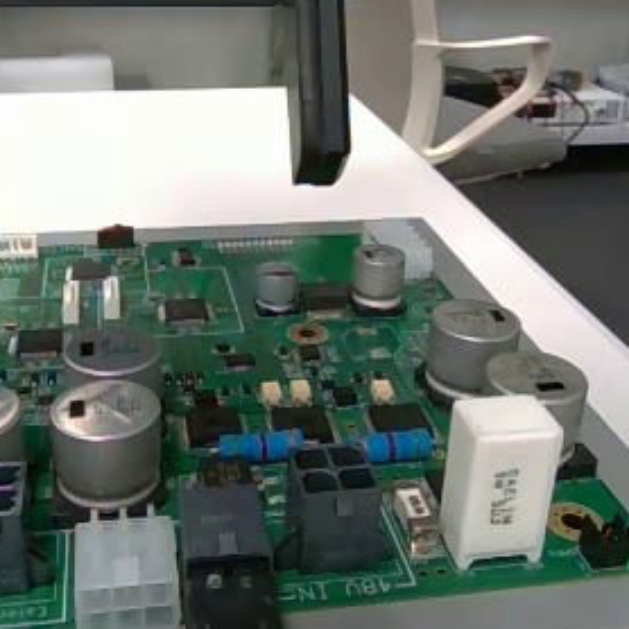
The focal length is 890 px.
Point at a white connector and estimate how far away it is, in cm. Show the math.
Position in the image: (121, 587)
Endpoints: (75, 576), (177, 576)
Size in pixels = 177 − 75 = 102 px
Physical size ≈ 1.4 cm
Distance = focal length × physical size / size in pixels = 890 × 1.4 / 102 = 12.2 cm
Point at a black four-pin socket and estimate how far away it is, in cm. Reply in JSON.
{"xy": [338, 507], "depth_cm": 12.8}
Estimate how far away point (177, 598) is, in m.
0.123
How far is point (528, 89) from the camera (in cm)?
175.9
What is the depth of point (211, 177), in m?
0.780
